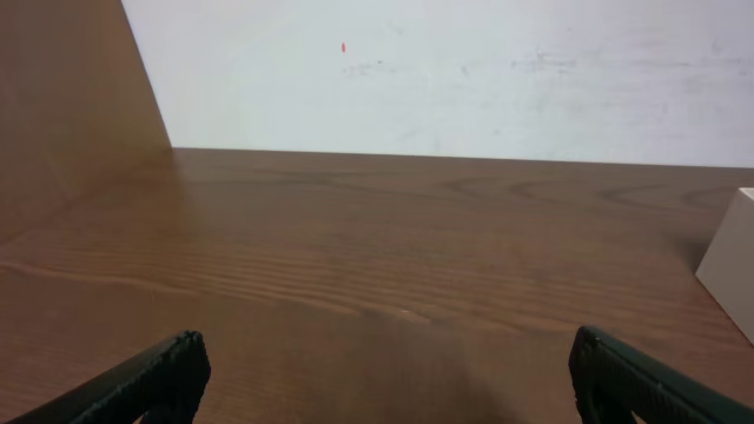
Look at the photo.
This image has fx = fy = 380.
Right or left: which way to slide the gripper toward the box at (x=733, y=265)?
right

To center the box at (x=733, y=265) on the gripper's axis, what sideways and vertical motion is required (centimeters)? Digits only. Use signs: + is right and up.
(28.7, -10.1)

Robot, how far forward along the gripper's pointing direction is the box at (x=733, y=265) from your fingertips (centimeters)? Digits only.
18.7

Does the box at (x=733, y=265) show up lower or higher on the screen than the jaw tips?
higher

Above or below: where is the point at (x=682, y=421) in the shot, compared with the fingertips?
below

